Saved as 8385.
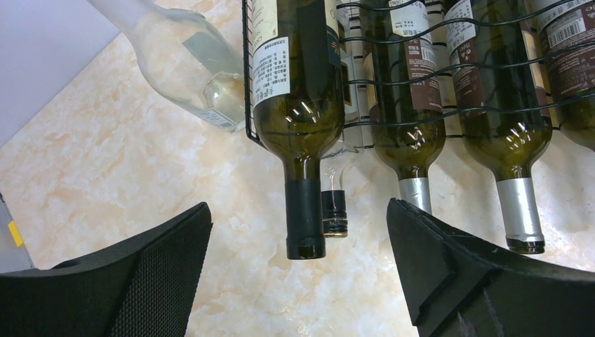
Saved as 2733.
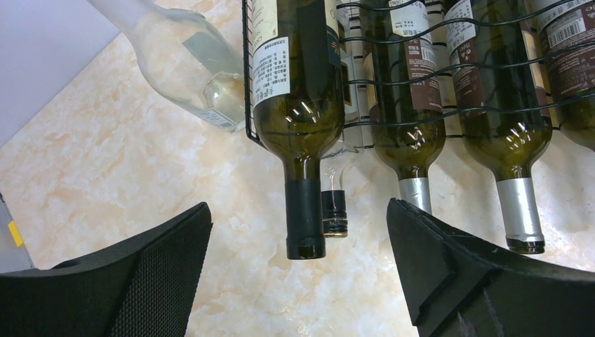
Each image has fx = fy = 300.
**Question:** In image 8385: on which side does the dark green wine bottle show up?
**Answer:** right

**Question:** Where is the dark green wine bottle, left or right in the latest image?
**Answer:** right

